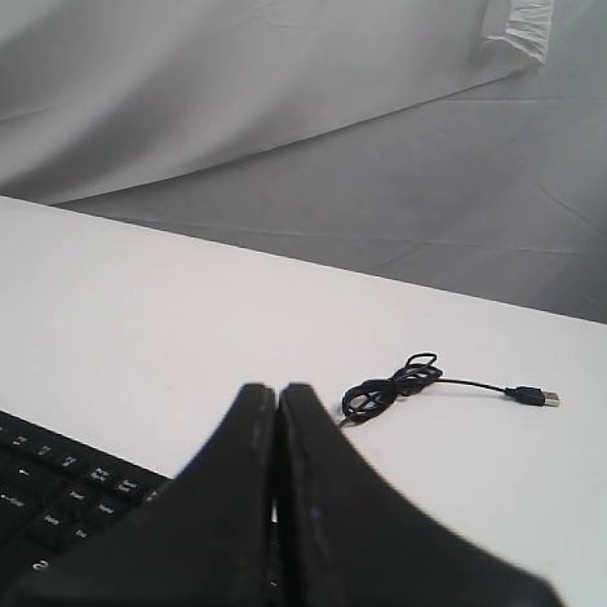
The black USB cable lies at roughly 44.9 centimetres from the camera.
